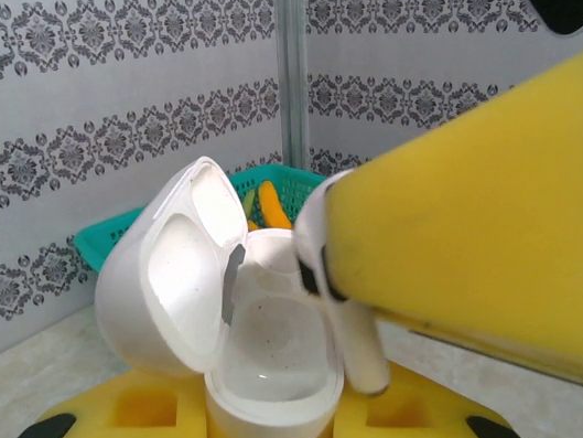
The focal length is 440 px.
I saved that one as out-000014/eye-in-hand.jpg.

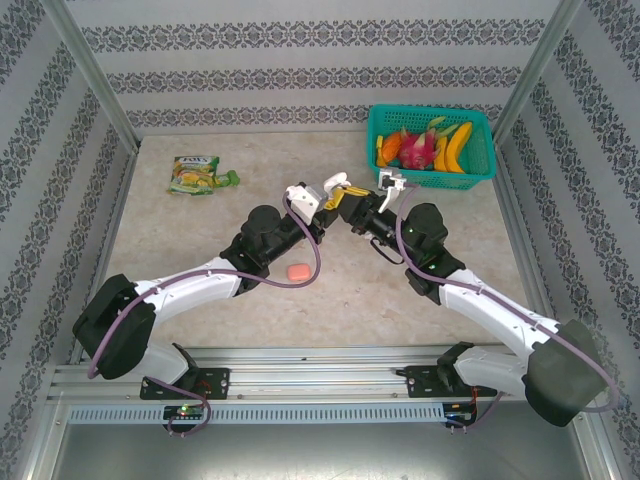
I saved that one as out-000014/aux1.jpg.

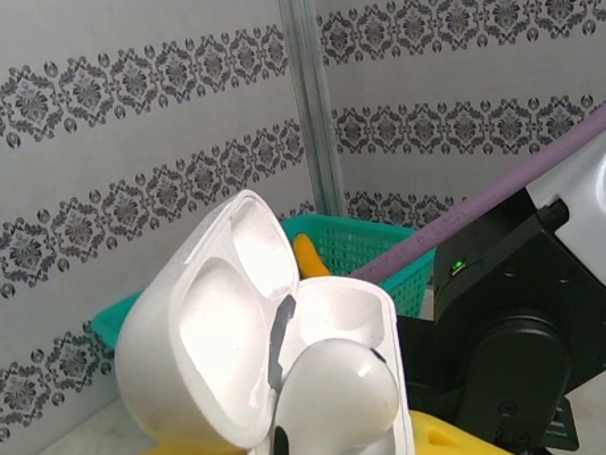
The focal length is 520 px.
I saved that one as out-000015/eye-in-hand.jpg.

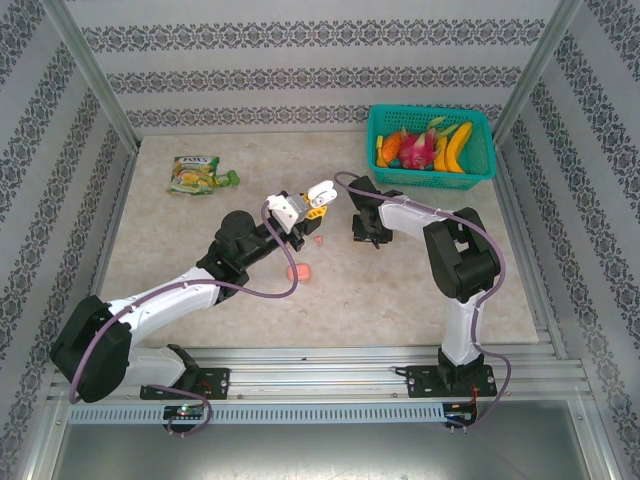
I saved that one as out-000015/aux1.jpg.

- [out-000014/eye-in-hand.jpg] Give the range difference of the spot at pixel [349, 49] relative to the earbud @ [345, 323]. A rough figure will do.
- Approximately 25 inches
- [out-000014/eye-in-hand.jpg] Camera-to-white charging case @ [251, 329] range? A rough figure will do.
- Approximately 3 inches
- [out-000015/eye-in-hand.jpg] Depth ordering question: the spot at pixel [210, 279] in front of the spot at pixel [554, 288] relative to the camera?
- Yes
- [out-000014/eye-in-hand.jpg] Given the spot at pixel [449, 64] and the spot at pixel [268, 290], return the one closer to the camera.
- The spot at pixel [268, 290]
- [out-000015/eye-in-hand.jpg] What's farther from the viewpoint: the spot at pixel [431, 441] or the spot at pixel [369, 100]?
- The spot at pixel [369, 100]
